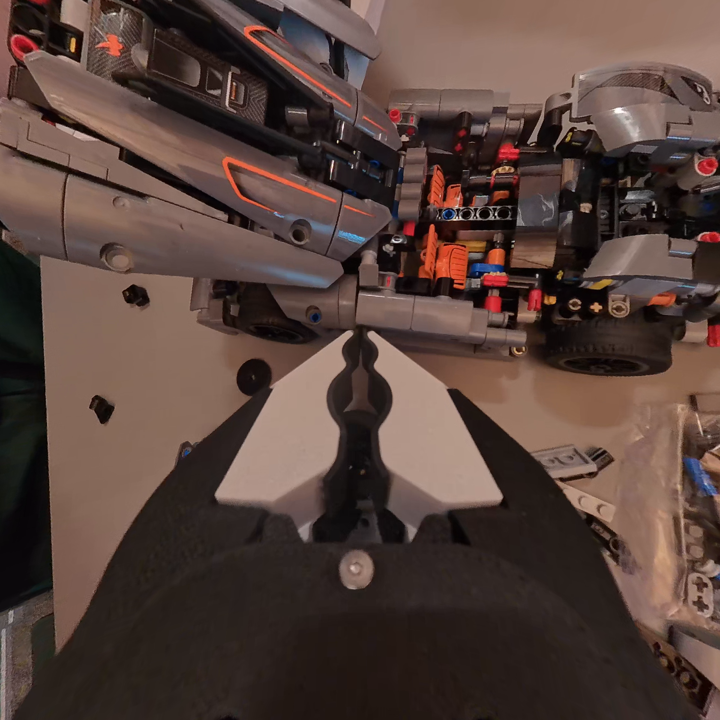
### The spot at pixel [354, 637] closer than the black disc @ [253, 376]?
Yes

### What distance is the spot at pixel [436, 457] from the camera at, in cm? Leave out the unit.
7.3

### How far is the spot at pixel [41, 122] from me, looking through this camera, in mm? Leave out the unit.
77

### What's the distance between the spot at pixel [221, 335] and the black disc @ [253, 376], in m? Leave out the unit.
0.040

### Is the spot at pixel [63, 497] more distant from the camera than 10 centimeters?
Yes

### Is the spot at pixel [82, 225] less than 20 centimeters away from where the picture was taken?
Yes

